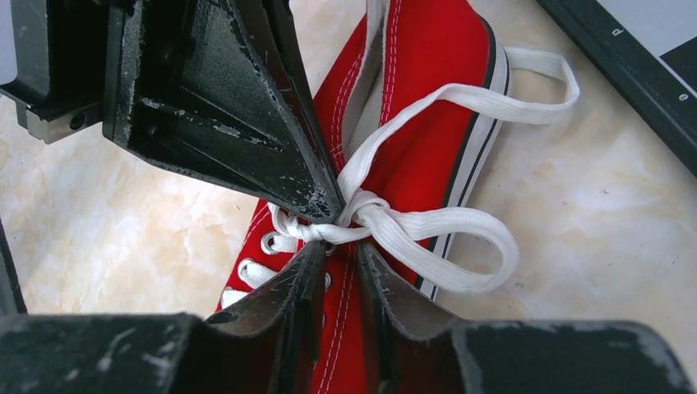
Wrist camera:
### Could you work out how far sideways the hand must move to line up with the white shoelace? Answer in a sentence.
The off-center distance of the white shoelace from the gripper centerline is 0.8 in to the right.

### Estimate how far the shoe at pixel <422, 67> sits to the left or right of the gripper tips. Answer in a sentence.
To line the gripper up with the shoe at pixel <422, 67>, it needs to move 1.3 in to the right.

### What distance along the pointing axis separates the jaws from the shoe at pixel <422, 67>? Answer in a sentence.
Projected onto the approach axis, the distance from the fingertips to the shoe at pixel <422, 67> comes to 1.8 in.

### What's the distance to the white shoelace from the camera position? Answer in a sentence.
From the lens, the white shoelace is about 4.8 in away.

